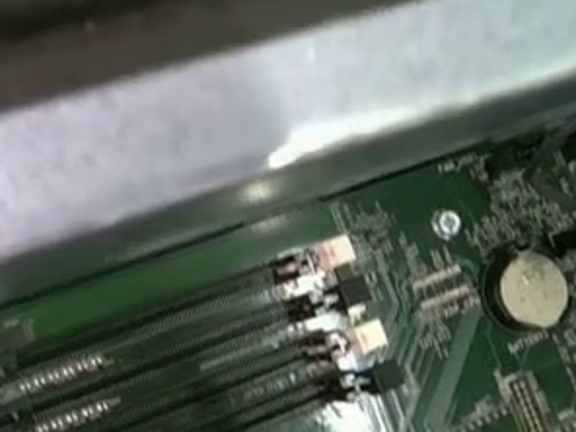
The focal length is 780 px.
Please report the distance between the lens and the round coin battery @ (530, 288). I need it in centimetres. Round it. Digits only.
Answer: 20
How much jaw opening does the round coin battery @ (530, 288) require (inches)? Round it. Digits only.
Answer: 1
